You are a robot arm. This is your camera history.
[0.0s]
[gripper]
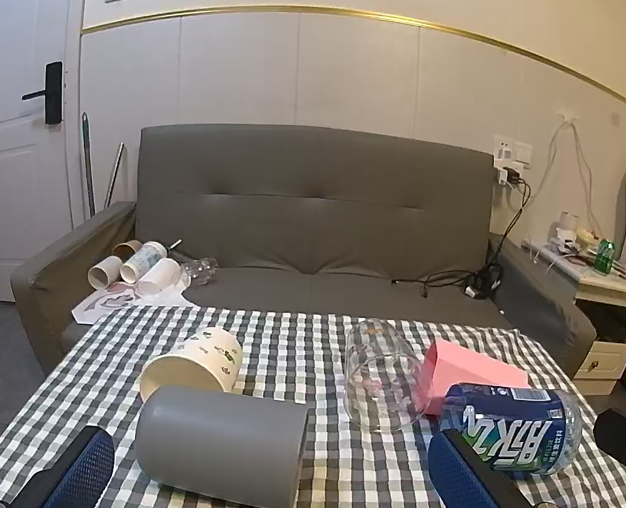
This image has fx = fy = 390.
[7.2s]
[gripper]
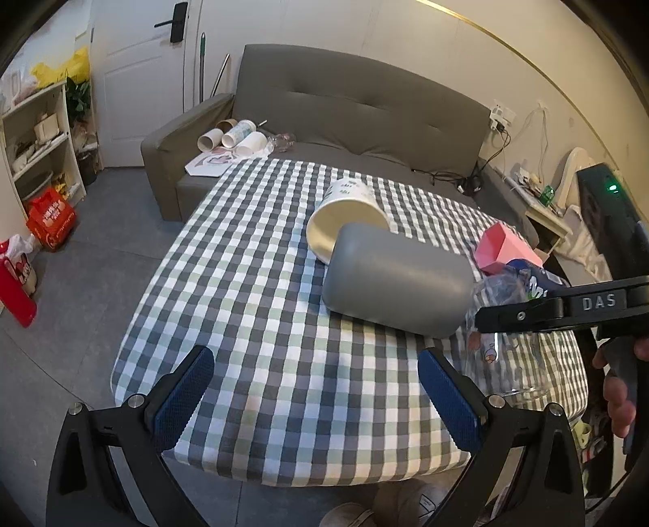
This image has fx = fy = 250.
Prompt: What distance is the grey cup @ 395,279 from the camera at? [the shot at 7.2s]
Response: I'd estimate 0.152 m.

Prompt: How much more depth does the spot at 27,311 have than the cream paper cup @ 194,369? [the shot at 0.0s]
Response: By about 0.462 m.

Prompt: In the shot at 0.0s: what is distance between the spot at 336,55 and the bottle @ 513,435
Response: Looks like 1.208 m.

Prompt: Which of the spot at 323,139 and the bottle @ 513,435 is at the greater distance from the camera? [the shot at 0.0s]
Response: The spot at 323,139, it's more distant.

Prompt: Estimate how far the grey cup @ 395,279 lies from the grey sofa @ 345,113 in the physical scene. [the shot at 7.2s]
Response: Straight line: 1.008 m.

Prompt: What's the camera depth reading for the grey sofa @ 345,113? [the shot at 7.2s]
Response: I'd say 0.882 m.

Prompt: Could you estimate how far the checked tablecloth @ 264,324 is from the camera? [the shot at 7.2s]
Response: That's 0.180 m.

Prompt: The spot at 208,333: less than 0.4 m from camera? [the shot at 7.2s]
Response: yep

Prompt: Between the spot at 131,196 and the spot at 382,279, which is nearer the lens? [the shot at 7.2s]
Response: The spot at 382,279, I think.

